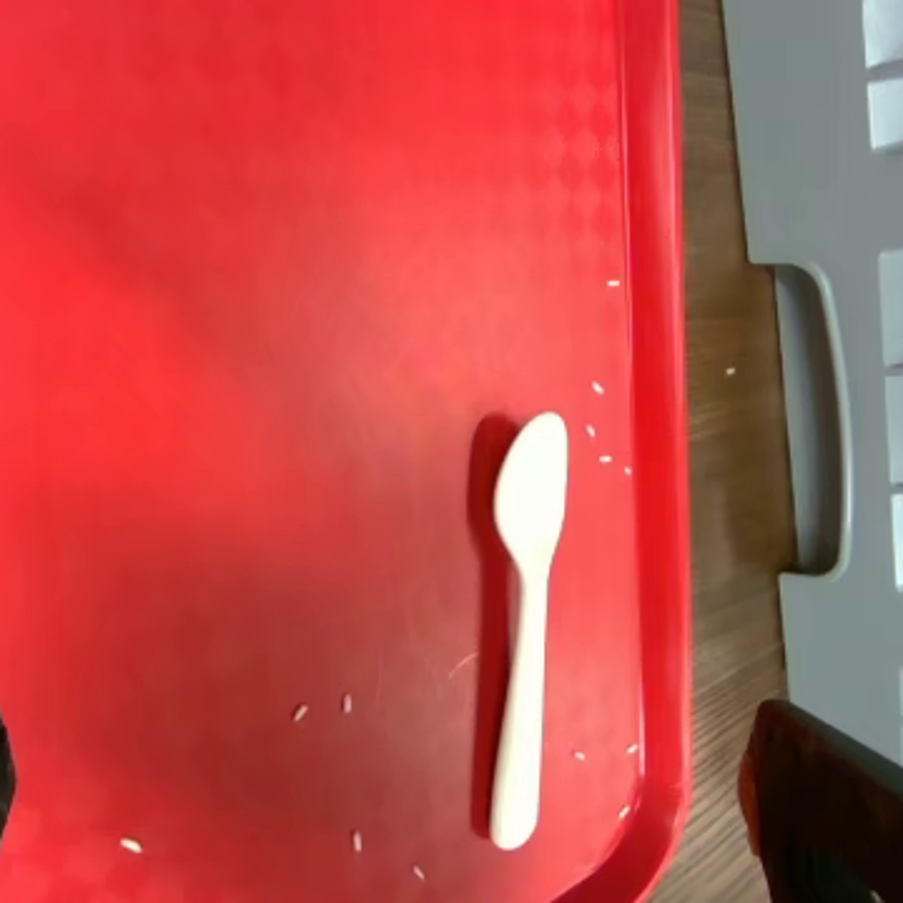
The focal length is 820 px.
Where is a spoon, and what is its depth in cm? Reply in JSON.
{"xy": [530, 485], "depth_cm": 27.7}
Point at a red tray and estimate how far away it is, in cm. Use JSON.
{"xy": [129, 277], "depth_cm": 20.4}
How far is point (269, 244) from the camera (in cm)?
22.5
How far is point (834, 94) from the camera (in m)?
0.313
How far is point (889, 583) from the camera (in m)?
0.358
